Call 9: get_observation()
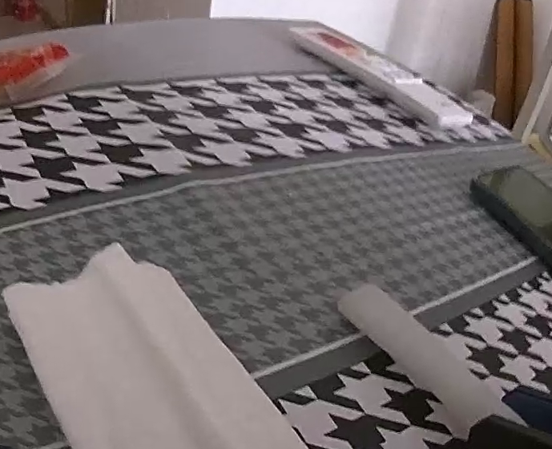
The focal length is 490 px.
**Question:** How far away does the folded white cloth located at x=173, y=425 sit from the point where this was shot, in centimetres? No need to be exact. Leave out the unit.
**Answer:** 12

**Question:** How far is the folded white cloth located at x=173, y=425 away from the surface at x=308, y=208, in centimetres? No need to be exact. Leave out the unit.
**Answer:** 14

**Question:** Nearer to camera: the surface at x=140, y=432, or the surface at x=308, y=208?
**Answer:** surface at x=140, y=432

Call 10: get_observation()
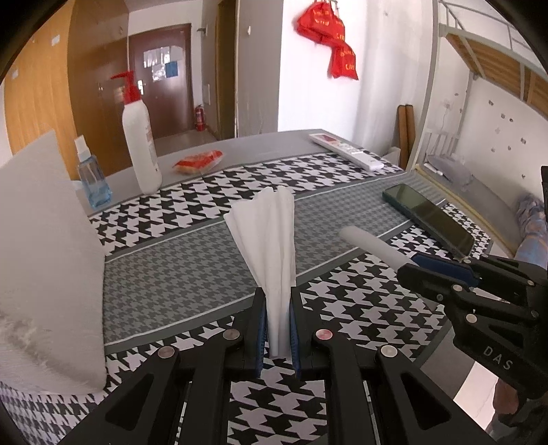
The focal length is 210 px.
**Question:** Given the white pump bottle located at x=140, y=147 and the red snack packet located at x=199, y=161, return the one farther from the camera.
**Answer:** red snack packet

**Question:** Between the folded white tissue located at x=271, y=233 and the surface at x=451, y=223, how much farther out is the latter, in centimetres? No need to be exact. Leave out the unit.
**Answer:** 10

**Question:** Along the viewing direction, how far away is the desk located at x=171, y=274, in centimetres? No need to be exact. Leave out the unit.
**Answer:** 18

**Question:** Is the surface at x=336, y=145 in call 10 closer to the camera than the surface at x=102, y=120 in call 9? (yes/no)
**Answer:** No.

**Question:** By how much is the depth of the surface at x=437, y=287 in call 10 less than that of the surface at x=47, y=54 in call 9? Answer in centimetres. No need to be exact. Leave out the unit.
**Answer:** 19

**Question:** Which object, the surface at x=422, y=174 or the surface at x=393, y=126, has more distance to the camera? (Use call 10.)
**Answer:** surface at x=393, y=126

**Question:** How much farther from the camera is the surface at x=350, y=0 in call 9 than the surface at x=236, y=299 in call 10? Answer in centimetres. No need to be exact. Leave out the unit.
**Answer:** 132

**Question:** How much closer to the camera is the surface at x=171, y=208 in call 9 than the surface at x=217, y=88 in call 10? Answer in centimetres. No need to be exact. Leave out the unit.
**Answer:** 196

